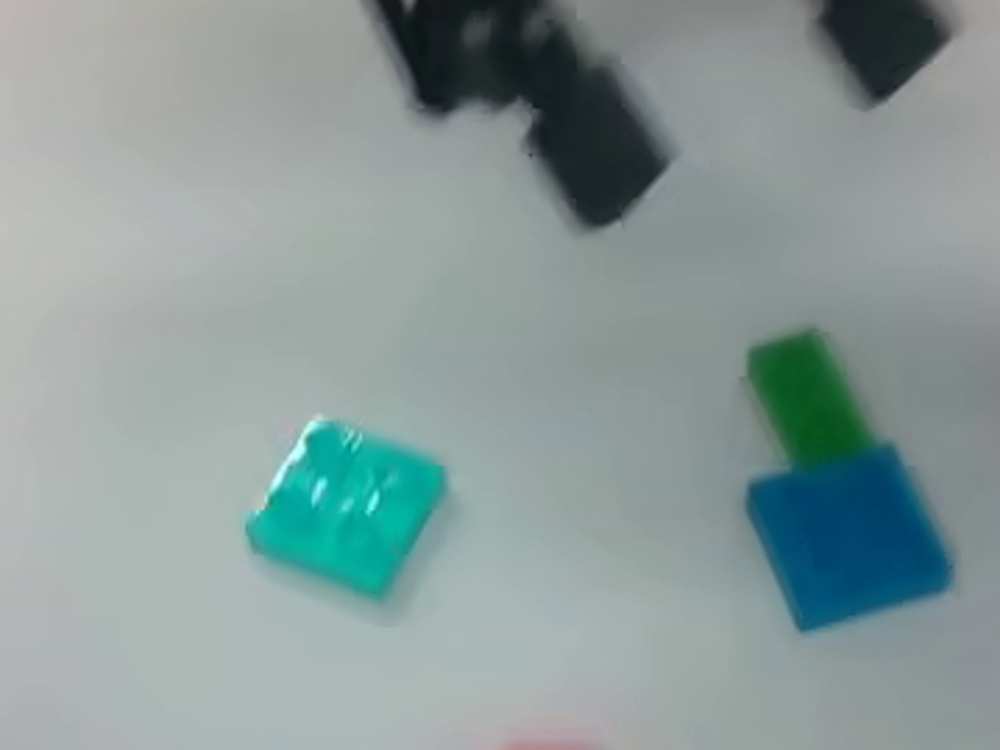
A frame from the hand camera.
Prompt: If you tore the picture into two strips with a vertical tear separating the teal block at x=346, y=508 from the green block at x=798, y=377, which strip would the green block at x=798, y=377 be on, the right or left strip?
Response: right

Prompt: In a Cartesian frame with y pointing up over the image, would subtracting the y of the blue block at x=853, y=545 from the y of the green block at x=798, y=377 give a positive or negative number?
Response: positive

Prompt: If a scanner moves across this frame left to right, which of the teal block at x=346, y=508 or the green block at x=798, y=377 gets scanned earlier?
Response: the teal block

Prompt: If this photo were turned upside down, which would then appear higher in it: the green block at x=798, y=377 or the teal block at x=346, y=508?
Response: the teal block

